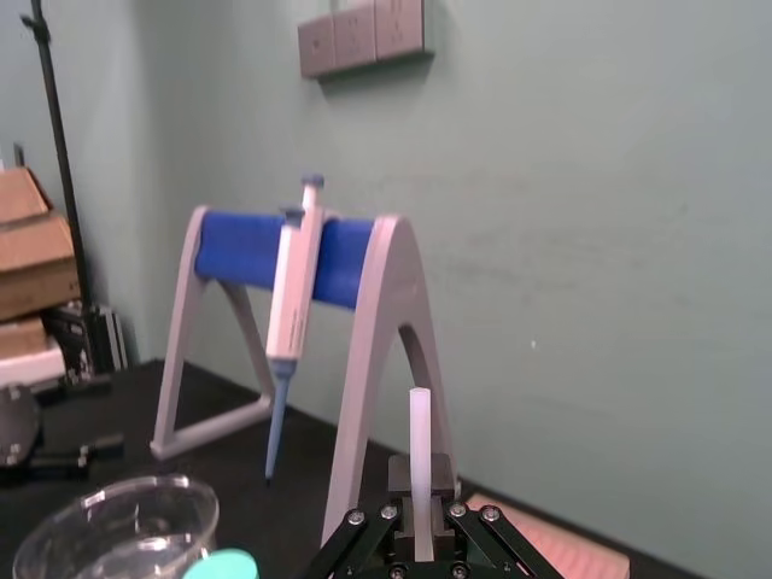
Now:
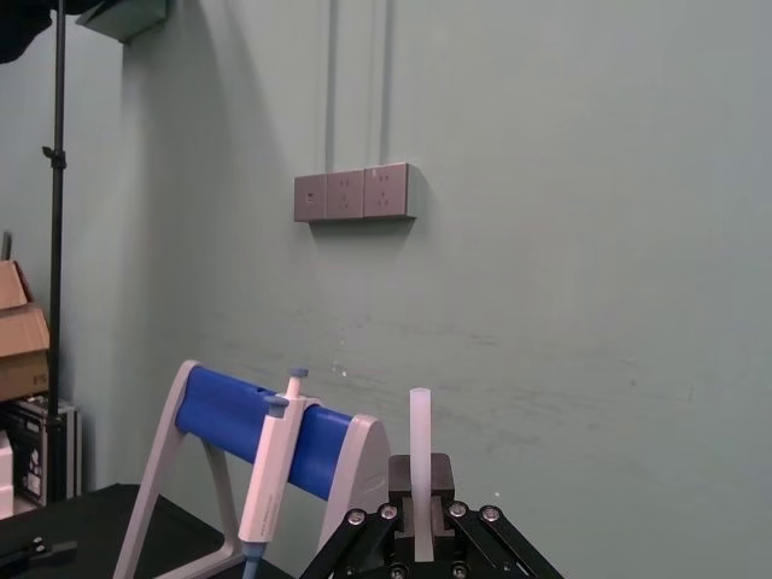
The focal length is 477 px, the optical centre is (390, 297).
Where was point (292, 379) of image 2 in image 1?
[307, 188]
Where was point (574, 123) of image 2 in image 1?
out of view
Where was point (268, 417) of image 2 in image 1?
[284, 229]
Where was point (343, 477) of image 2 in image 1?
[369, 279]
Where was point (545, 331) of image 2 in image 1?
[584, 162]
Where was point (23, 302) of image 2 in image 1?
[44, 209]
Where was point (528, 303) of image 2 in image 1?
[565, 133]
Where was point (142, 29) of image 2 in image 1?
out of view
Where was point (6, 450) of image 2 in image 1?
[56, 351]
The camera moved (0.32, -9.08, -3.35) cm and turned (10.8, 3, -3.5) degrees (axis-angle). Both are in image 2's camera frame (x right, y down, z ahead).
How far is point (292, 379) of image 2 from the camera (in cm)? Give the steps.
Match in image 1: (307, 188)
Lens distortion: small
Without the rotation = (307, 188) rotated by (-10.8, -3, 3.5) degrees = (287, 274)
Shift in y = 274 - 379 = -105 px
Pixels from centre = 274 - 297 = -23 px
Depth = (focal length * move down - pixels from centre * move ahead) / shift = (477 * (-9.08) - (-23) * (-3.35)) / (-105) = (-4331.16 - 77.05) / (-105) = -4408.21 / (-105) = 42.0 cm
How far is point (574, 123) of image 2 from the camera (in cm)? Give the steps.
Match in image 1: out of view, so can't triangulate
Depth ≈ 65.5 cm
